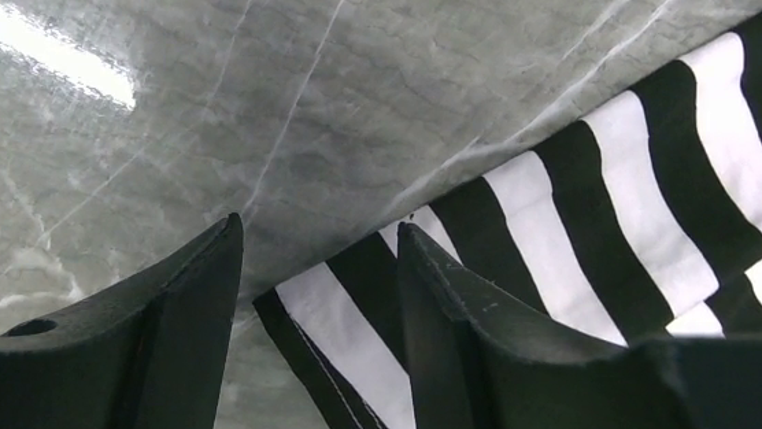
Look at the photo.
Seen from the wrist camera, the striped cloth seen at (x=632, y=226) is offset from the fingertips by 11.4 cm right.
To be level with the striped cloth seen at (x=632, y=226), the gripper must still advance 2.9 cm.
